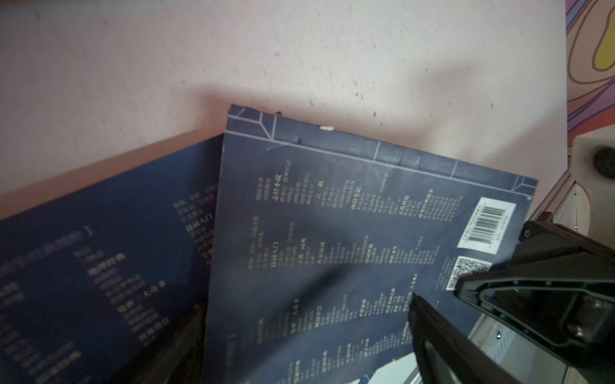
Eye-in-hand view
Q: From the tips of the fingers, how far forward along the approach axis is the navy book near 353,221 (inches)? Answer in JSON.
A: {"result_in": 1.2}
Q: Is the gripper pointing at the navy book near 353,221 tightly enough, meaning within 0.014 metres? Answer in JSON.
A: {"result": false}
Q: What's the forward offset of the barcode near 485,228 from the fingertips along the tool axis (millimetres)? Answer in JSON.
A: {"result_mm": 54}
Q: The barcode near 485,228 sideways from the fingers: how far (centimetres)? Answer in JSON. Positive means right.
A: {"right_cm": 11.8}
